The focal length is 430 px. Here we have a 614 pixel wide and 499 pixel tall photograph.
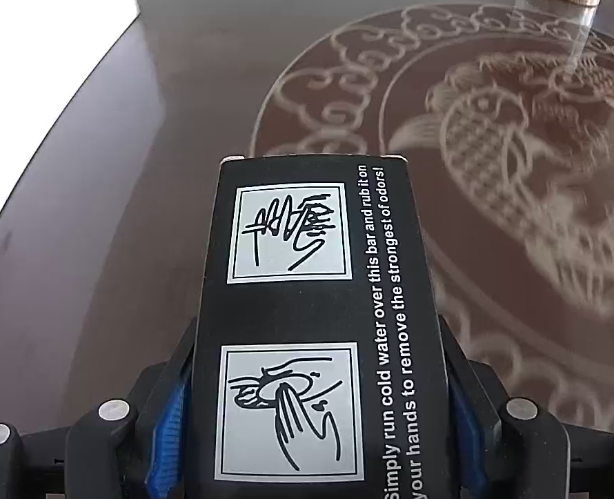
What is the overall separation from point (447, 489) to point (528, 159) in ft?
0.490

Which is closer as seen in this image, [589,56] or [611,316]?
[611,316]

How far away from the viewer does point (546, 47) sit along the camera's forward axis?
227 mm

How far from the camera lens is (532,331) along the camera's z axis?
12.6cm

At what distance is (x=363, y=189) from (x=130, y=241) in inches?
3.58

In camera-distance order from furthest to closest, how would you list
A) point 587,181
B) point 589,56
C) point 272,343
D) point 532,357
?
point 589,56
point 587,181
point 532,357
point 272,343

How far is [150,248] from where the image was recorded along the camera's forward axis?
0.150 metres

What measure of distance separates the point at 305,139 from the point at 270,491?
141mm

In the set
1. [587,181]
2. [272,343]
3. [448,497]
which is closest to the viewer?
[448,497]

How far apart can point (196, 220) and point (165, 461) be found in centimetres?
10.1

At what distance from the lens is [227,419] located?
0.083 m

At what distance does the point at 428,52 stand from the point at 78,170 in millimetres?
197

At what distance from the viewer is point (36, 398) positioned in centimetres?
11.7

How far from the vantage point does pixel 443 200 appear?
0.517 ft

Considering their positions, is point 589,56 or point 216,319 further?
point 589,56

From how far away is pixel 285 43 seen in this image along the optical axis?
0.226 m

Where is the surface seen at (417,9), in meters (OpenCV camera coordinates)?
(0.076, -0.164, 0.251)

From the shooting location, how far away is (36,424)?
112mm

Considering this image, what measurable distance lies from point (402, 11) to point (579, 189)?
0.172 metres

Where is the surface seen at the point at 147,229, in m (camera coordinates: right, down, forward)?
(-0.061, -0.007, 0.155)

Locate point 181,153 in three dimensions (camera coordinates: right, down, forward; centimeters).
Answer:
(-5.5, -4.1, 17.7)

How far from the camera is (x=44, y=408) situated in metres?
0.116

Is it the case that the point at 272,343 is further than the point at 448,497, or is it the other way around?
the point at 272,343
